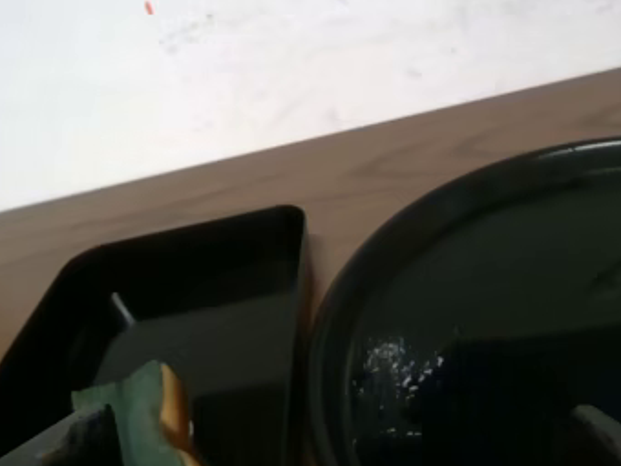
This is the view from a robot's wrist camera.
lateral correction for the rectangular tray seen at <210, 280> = left
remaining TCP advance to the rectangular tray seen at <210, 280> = 309 mm
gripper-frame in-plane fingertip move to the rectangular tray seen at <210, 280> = left: 95 mm; down: 158 mm
